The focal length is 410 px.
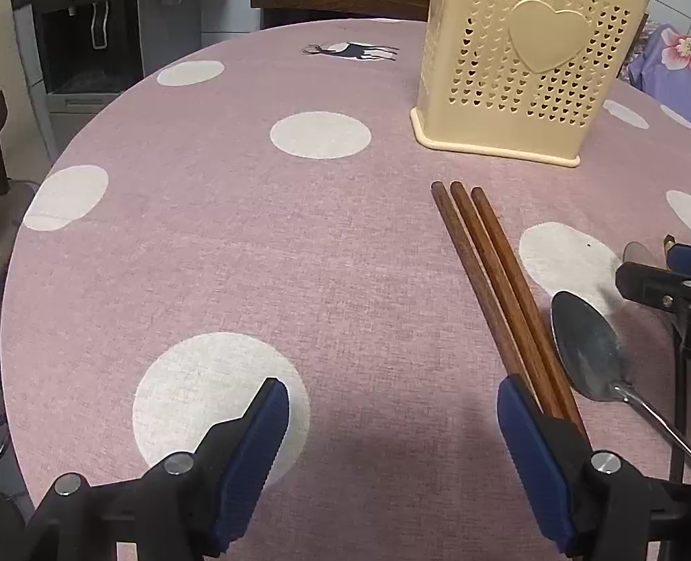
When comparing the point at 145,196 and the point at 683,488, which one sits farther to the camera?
the point at 145,196

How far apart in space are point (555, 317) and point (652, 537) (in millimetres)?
120

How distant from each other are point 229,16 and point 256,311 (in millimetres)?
944

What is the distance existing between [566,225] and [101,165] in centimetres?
31.8

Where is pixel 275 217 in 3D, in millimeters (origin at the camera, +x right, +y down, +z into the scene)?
(-38, -34, 219)

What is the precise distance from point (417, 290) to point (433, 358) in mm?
36

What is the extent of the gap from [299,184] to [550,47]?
0.596 ft

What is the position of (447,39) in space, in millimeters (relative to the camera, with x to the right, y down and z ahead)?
(58, -147, 214)

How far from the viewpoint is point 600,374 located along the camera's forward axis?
0.149m

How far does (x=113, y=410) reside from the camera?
141 mm

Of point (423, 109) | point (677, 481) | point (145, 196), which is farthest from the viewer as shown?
point (423, 109)

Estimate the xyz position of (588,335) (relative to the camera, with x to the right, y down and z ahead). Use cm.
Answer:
(10.4, 2.4, 15.4)

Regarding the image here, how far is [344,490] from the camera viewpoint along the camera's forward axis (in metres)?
0.129

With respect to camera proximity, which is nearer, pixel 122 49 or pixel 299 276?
pixel 299 276

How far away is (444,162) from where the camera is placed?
0.868 feet

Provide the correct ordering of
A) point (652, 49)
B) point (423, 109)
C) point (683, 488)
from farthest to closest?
point (652, 49) → point (423, 109) → point (683, 488)

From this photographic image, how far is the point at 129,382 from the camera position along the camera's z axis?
0.150m

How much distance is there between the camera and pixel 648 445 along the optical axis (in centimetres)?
13.4

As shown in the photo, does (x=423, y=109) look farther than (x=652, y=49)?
No

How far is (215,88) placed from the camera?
333 mm

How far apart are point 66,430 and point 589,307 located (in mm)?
233

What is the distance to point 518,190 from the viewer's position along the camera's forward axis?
0.249 meters

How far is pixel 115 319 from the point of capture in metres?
0.169
